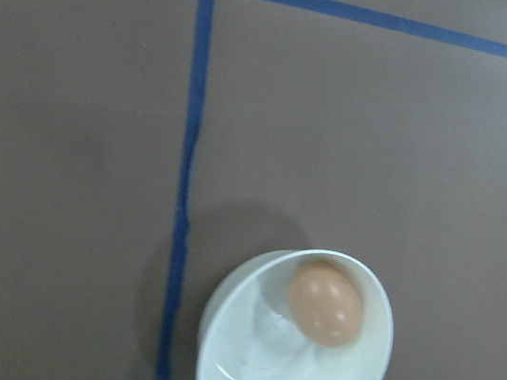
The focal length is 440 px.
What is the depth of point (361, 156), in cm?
31.4
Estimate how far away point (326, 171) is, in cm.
30.3
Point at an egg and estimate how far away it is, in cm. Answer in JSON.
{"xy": [327, 285], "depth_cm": 28.3}
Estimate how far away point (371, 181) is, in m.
0.318
